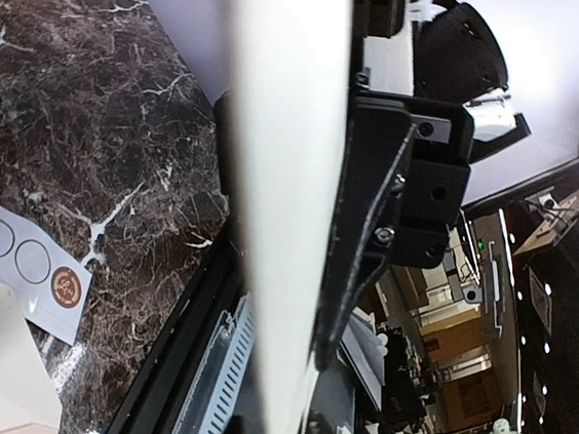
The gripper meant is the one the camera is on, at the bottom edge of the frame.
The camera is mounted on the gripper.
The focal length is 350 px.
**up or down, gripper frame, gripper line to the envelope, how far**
2.9 inches down

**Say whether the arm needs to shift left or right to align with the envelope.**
Left

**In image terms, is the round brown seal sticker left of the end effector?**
Yes

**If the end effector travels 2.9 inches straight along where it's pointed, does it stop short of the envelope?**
No

